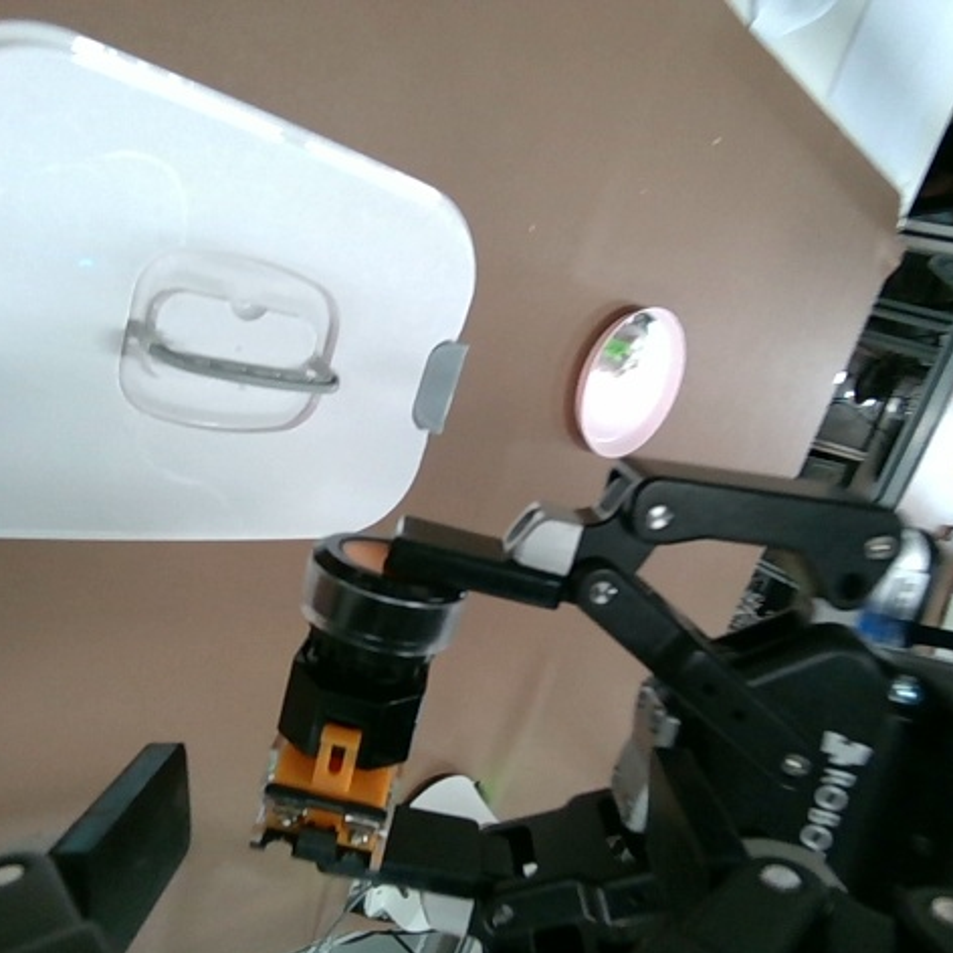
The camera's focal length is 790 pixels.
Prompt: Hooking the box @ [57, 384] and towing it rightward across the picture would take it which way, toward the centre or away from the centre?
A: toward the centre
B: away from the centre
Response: A

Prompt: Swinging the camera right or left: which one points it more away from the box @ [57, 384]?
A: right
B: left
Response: A

